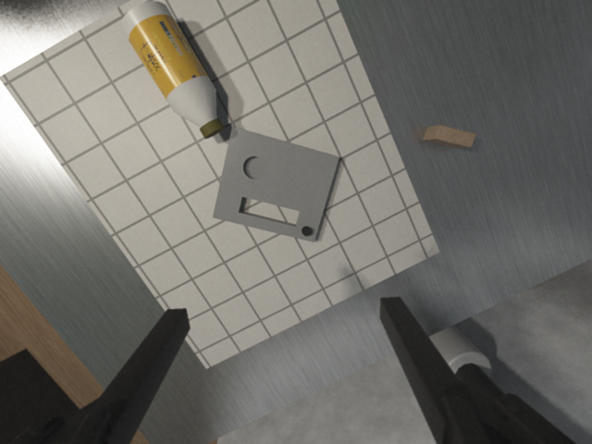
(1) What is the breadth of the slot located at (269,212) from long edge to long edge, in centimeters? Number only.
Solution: 2.4
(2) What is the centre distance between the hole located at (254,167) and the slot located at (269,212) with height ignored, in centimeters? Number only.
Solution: 6.8
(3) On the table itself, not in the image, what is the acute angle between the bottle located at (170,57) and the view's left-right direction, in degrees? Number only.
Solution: 60
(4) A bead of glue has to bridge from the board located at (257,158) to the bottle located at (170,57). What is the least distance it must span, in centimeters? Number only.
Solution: 1.1
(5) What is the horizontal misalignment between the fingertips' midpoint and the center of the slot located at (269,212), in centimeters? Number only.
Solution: 1.6
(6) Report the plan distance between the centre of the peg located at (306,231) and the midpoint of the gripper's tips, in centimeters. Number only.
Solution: 5.6
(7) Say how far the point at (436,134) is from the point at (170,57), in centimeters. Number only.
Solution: 35.4
